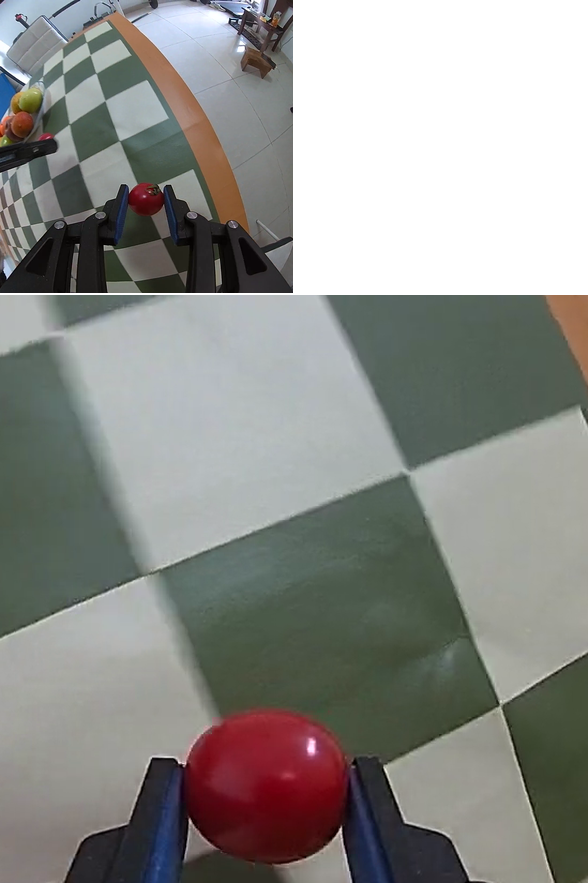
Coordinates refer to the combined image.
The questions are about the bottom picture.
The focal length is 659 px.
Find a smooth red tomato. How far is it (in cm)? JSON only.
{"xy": [267, 800], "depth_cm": 11.0}
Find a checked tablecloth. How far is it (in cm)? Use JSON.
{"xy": [214, 393], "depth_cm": 17.9}
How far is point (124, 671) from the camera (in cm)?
17.1
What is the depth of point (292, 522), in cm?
18.1
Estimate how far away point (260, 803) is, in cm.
11.1
